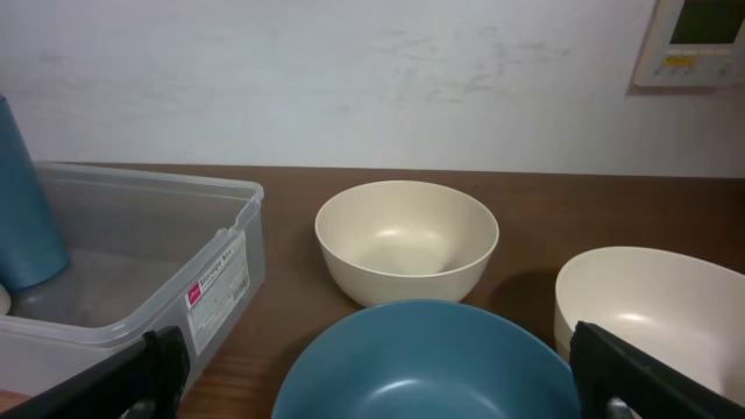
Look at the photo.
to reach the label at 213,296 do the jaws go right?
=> no
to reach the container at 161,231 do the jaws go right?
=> no
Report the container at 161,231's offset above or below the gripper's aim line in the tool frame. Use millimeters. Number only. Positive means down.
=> 107
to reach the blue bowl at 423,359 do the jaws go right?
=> yes
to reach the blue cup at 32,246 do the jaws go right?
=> no
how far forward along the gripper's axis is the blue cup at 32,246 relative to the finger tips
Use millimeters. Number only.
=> 235
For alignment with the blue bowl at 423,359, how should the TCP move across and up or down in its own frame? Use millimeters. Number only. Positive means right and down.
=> 37, 135
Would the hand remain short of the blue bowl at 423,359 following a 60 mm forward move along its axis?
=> yes
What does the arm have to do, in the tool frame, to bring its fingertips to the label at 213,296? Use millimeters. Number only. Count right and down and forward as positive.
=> -112, 97, 145
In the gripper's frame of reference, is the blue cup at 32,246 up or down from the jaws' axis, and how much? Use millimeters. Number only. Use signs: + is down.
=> 110
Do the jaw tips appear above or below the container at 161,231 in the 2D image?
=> below
